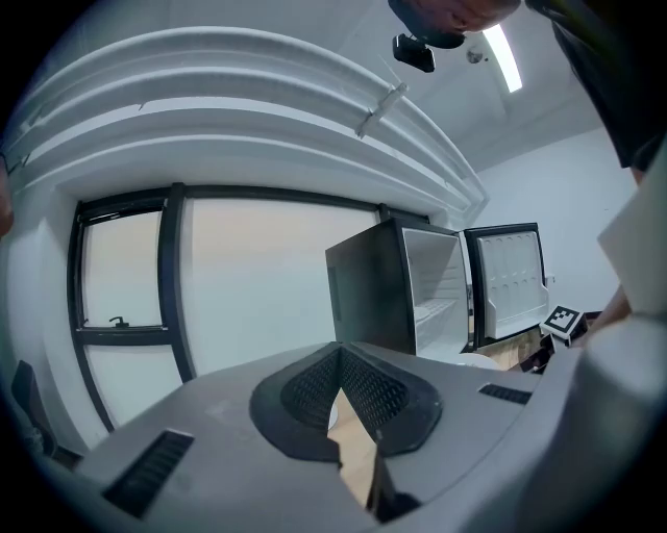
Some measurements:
How much further from the camera does pixel (452, 145) appear to be than pixel (223, 312) (millimeters)? Return JSON.
=> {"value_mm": 118}
Where along the depth axis is pixel (474, 200), counting from the camera (millimeters)? Return JSON.
=> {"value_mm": 1870}
Please tell me whether pixel (401, 258) or pixel (423, 192) is farther from the camera. Return JSON.
=> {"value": "pixel (423, 192)"}
Of pixel (393, 369) and pixel (204, 171), which has the smaller depth? Return JSON.
=> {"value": "pixel (393, 369)"}
